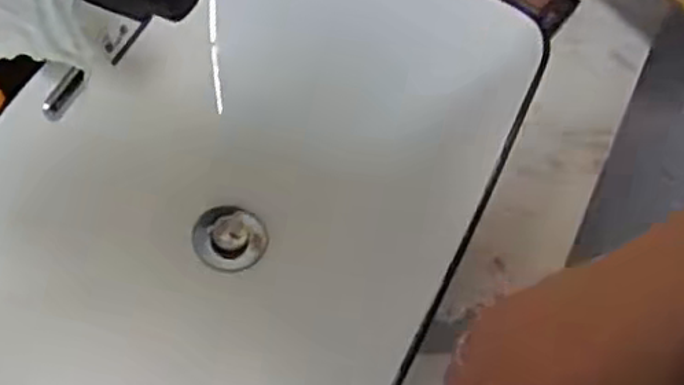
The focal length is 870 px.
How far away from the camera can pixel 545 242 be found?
677 mm

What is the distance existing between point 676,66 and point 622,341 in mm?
556

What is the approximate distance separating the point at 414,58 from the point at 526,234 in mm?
171

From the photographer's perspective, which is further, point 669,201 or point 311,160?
point 669,201

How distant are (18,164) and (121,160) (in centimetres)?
8.3

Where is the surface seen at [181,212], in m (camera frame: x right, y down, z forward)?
(-0.131, 0.016, 0.697)

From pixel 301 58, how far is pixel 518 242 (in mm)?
235

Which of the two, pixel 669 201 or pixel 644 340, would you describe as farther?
pixel 669 201

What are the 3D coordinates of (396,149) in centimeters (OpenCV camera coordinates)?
(4.3, -3.5, 72.3)

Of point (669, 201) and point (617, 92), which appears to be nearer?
point (617, 92)

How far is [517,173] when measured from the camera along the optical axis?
691mm

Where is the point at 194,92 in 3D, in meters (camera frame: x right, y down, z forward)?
(-0.122, -0.082, 0.706)

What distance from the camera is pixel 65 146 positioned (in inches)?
25.62

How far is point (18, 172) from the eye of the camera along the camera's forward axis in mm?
628

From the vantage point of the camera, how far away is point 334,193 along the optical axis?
0.72 meters

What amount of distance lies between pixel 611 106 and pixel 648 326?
0.41 metres

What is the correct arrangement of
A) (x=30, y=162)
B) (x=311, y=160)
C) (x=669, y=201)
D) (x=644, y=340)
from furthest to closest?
(x=669, y=201) → (x=311, y=160) → (x=30, y=162) → (x=644, y=340)

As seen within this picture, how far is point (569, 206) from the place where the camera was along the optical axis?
27.16 inches

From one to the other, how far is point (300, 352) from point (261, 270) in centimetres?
8.0

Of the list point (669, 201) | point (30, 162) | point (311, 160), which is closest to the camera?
point (30, 162)

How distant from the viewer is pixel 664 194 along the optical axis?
3.033 feet

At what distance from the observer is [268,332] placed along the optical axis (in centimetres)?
67.3

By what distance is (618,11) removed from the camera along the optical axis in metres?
0.79
